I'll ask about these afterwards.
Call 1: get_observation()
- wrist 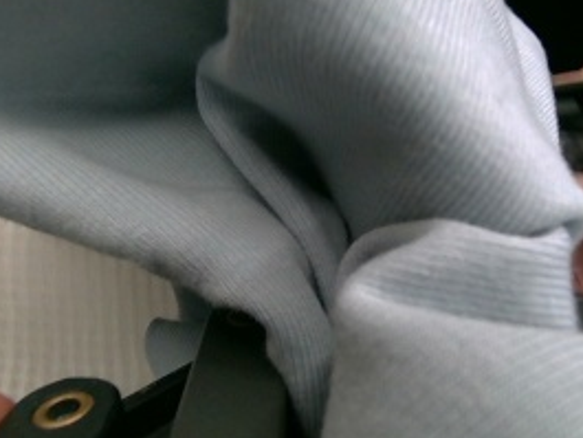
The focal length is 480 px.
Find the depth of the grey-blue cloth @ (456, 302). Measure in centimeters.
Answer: It's 6.7 centimeters away.
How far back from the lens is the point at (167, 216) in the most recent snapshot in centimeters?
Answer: About 9.4 centimeters from the camera.
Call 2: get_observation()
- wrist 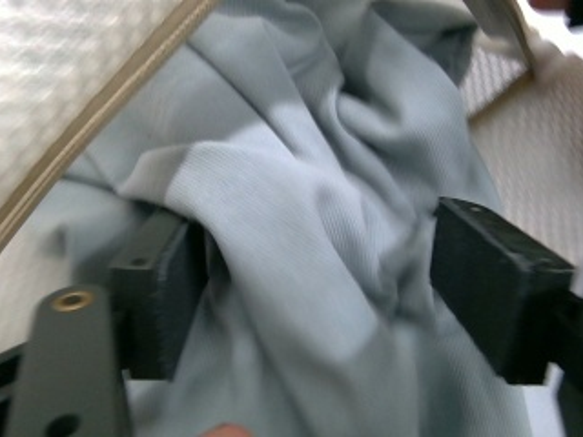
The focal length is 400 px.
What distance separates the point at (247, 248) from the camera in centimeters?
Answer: I'd estimate 8.3 centimeters.
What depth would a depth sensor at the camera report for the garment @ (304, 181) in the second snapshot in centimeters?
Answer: The garment @ (304, 181) in the second snapshot sits about 9.0 centimeters away.
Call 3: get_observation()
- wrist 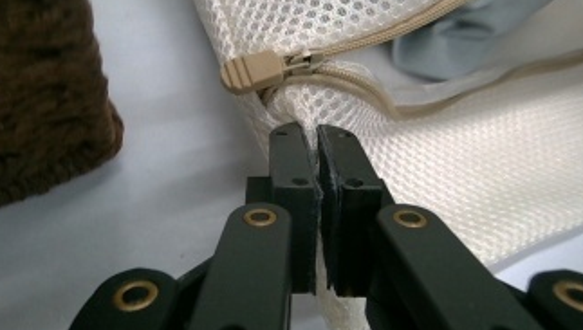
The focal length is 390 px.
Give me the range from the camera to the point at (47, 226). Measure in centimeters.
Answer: Depth: 10.4 centimeters.
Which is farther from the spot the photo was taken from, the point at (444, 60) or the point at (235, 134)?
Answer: Farther: the point at (444, 60)
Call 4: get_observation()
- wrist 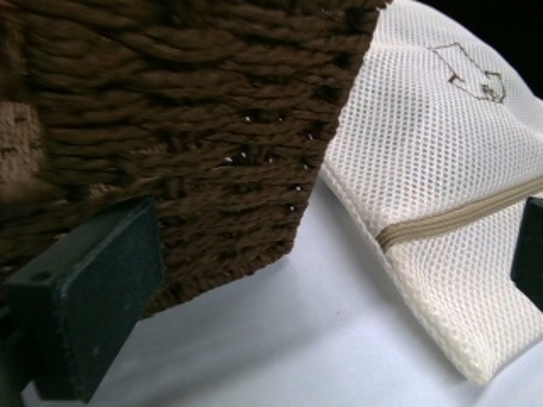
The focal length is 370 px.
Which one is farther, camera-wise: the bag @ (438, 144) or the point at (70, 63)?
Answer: the bag @ (438, 144)
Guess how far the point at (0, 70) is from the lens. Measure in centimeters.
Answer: Estimated at 6.6 centimeters.
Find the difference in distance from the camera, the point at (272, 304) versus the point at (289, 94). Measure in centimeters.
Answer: About 5.6 centimeters further away.
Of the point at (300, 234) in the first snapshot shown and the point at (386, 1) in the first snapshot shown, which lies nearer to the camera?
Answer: That would be the point at (386, 1) in the first snapshot shown.
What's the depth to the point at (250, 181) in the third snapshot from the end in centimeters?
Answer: The camera is 8.6 centimeters from the point at (250, 181) in the third snapshot from the end.
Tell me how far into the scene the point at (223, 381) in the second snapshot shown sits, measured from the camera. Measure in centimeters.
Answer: I'd say 9.3 centimeters.
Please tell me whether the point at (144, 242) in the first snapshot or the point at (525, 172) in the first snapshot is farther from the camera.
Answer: The point at (144, 242) in the first snapshot is deeper.
